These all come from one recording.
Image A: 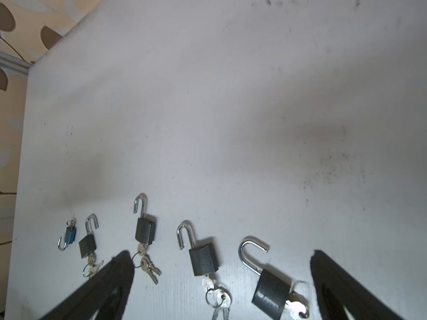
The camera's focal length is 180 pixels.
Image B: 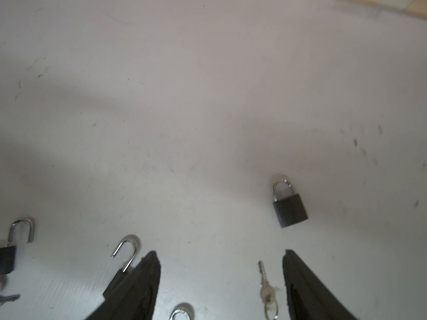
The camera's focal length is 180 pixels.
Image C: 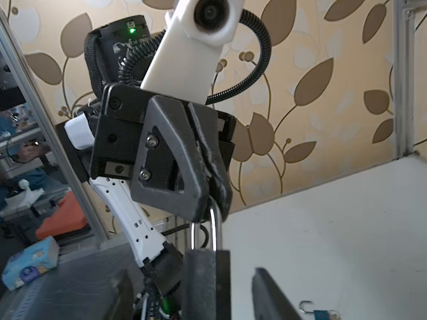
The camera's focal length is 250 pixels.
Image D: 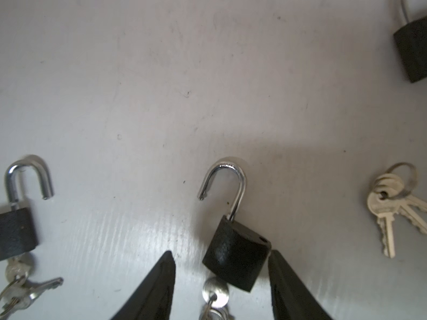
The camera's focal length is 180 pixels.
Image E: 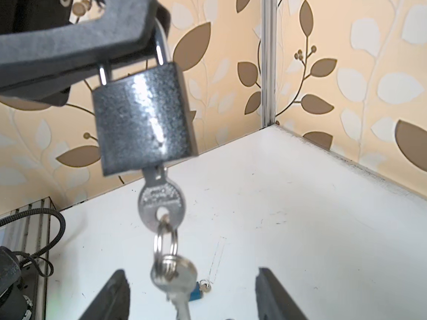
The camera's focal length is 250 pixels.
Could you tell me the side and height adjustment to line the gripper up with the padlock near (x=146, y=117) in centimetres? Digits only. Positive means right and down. (-1.3, -5.9)
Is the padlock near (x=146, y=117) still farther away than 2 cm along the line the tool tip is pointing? no
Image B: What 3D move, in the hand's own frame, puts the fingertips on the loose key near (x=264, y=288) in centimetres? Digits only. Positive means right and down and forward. (4.9, 12.3, 5.5)
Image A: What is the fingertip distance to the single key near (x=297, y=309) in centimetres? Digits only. 13.0
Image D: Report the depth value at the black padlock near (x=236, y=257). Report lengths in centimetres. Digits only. 10.1
